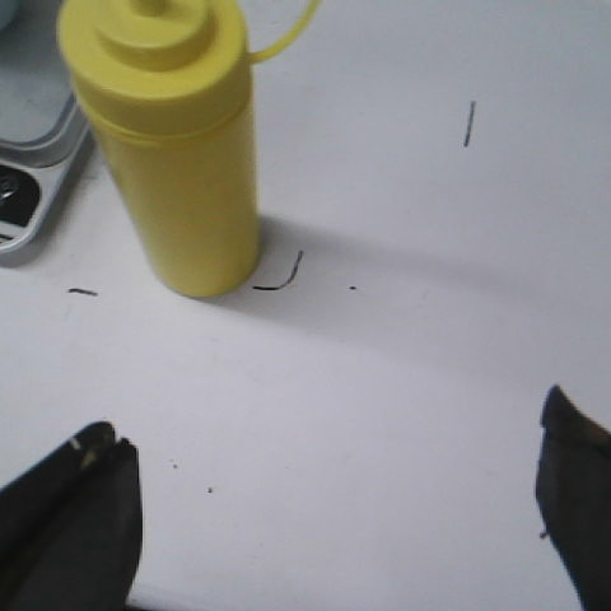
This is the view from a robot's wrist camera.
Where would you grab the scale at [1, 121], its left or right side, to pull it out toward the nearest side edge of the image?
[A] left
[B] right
A
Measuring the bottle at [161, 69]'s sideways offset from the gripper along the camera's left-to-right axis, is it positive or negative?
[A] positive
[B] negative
B
